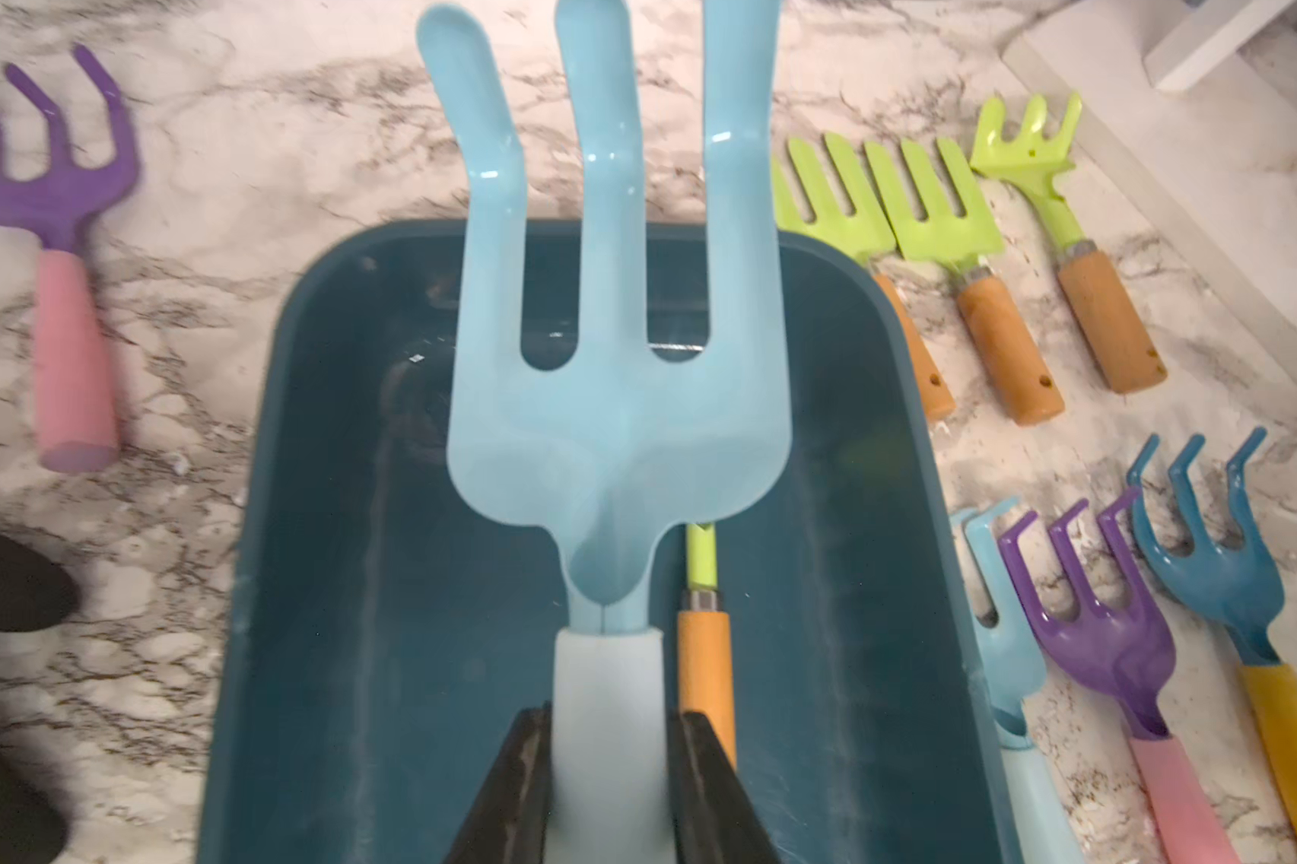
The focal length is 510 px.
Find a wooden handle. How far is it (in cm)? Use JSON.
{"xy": [1014, 361], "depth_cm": 27.7}
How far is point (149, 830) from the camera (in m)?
0.20
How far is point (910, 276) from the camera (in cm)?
31.1
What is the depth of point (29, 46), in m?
0.29
